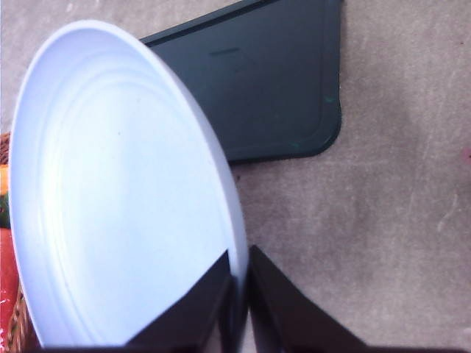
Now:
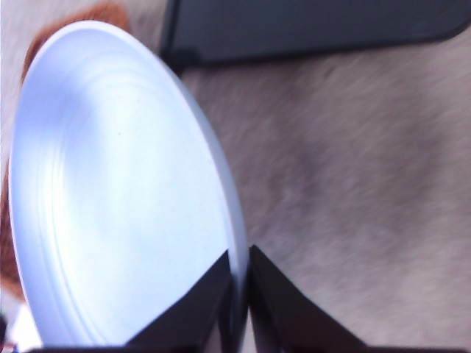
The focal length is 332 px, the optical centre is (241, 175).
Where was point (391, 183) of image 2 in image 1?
[289, 272]
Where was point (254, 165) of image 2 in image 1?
hidden
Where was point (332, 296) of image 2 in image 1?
out of view
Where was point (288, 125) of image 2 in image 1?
hidden
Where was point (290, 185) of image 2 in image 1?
hidden
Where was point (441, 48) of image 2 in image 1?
[312, 162]
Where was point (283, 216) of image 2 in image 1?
hidden
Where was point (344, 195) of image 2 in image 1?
hidden
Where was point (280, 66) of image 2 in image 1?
hidden
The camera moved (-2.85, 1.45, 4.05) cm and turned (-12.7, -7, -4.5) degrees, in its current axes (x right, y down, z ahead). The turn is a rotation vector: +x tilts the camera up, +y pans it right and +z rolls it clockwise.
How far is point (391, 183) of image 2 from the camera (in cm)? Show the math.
Same point in image 1: (289, 272)
Lens distortion: small
Corrected for the turn = (289, 272) rotated by (12.7, 7, 4.5) degrees = (324, 202)
Parallax in x = 324 - 391 = -67 px
Pixels from centre = 324 - 241 = 83 px
Depth = (focal length * move right - pixels from centre * move ahead) / parallax = (332 * (-2.85) - 83 * 4.05) / (-67) = (-946.2 - 336.15) / (-67) = -1282.35 / (-67) = 19.1 cm
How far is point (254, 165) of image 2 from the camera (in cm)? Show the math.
Same point in image 1: hidden, so can't triangulate
Depth by eye ~ 25.1 cm
